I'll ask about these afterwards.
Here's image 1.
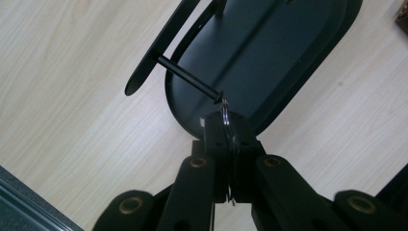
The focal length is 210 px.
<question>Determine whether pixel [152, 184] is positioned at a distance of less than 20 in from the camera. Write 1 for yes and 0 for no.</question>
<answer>1</answer>
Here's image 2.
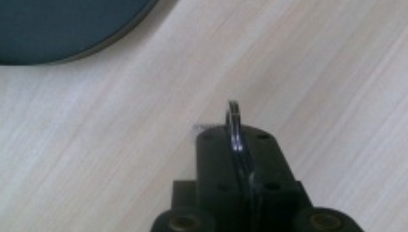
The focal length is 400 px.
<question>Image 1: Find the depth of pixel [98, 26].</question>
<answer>11.1 in.</answer>
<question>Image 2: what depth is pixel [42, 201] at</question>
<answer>7.9 in.</answer>
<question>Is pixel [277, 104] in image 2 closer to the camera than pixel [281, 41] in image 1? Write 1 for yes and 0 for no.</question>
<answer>1</answer>
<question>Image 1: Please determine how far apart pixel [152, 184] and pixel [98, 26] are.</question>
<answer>9.2 in.</answer>
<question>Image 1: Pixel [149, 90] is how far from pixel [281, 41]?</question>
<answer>7.5 in.</answer>
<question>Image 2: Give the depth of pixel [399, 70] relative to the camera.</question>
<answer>8.5 in.</answer>
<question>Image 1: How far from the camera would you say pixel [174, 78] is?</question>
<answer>11.3 in.</answer>
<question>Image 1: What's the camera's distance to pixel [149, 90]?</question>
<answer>11.4 in.</answer>
